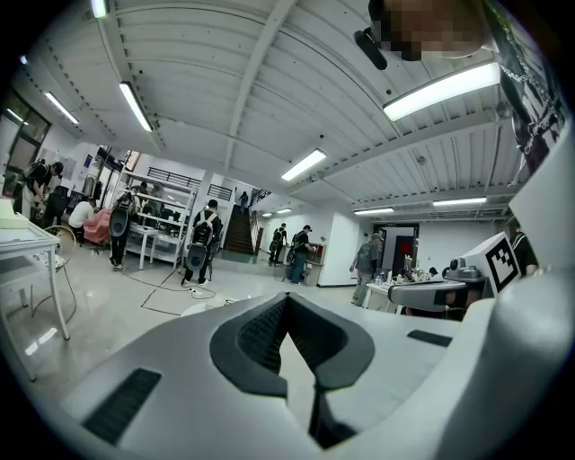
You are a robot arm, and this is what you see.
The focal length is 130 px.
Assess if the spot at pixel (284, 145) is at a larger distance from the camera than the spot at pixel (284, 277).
no
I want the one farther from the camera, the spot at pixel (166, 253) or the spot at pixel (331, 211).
spot at pixel (331, 211)
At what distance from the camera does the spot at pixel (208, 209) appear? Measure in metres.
2.29
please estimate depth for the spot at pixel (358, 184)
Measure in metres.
3.06
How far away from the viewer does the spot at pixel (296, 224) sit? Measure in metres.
5.39
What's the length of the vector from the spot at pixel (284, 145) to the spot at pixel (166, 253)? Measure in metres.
3.71
